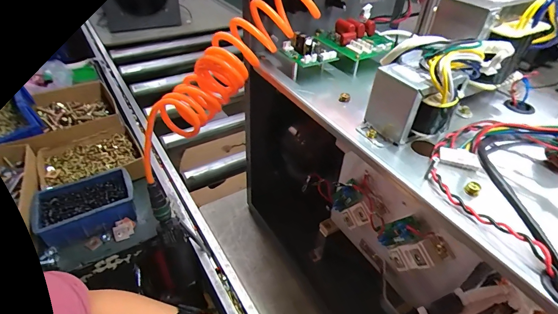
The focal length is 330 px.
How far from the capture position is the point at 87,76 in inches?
34.58

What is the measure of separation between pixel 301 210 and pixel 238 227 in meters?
0.12

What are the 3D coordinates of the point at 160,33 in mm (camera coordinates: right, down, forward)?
(-406, -425, 1126)

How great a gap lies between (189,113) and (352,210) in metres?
0.24

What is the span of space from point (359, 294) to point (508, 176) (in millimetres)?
261

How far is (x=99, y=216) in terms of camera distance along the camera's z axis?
1.655ft

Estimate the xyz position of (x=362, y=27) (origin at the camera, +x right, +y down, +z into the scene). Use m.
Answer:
(0.110, -0.170, 0.431)

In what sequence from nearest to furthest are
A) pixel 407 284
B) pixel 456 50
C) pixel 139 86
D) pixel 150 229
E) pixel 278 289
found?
1. pixel 456 50
2. pixel 407 284
3. pixel 278 289
4. pixel 150 229
5. pixel 139 86

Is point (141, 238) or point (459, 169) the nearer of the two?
point (459, 169)

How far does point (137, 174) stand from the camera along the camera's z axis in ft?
2.01

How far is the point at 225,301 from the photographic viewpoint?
486 mm

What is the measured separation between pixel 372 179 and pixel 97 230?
16.68 inches

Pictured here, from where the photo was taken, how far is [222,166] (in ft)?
2.41

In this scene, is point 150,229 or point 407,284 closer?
point 407,284

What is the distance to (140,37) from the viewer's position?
3.612ft

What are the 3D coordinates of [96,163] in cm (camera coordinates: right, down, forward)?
(-33.5, 1.3, 60.3)

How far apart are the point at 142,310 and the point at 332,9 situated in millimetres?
442

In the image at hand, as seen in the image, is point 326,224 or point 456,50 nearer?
point 456,50

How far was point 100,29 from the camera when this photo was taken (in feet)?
3.79

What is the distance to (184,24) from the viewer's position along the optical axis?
3.834 feet

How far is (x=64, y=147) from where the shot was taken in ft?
2.04

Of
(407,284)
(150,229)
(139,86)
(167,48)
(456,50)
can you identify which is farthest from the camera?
(167,48)

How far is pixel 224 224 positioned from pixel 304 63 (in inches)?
13.21
